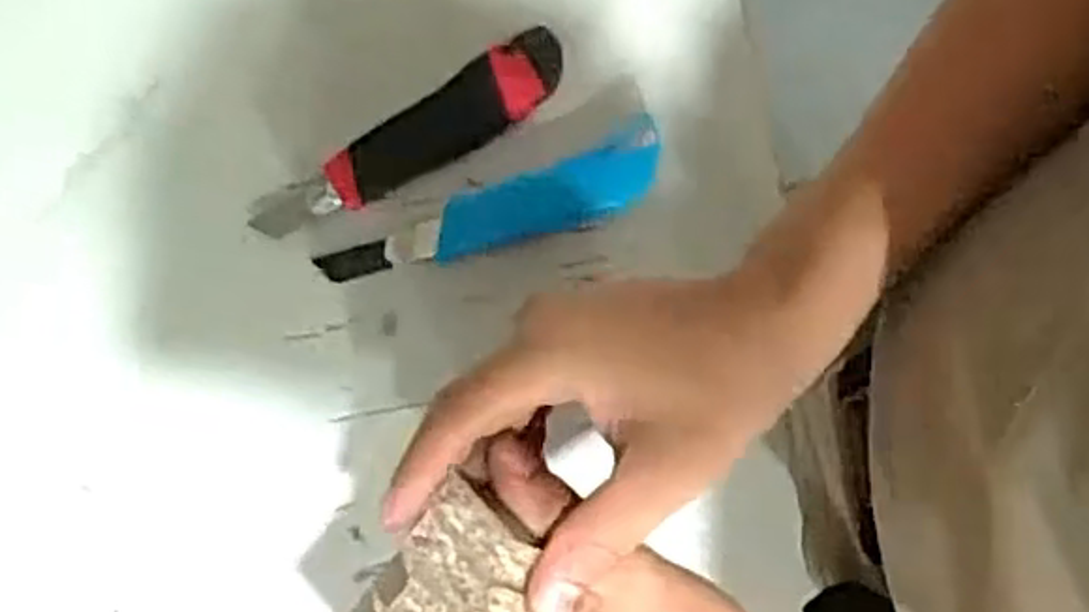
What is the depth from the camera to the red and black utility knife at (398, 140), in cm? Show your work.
Edges: (267, 237), (561, 44)
Actual size across the line of sight ≈ 18.2 cm
Apparent size = √((561 − 267)² + (237 − 44)²) = 352 px
Focal length ≈ 1180 px
Depth = focal length × actual size / apparent size = 1180 × 18.2 / 352 = 61.0 cm
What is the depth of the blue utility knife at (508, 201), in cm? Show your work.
Edges: (331, 282), (661, 144)
Actual size across the line of sight ≈ 18.1 cm
Apparent size = √((661 − 331)² + (282 − 144)²) = 358 px
Depth = focal length × actual size / apparent size = 1180 × 18.1 / 358 = 59.7 cm
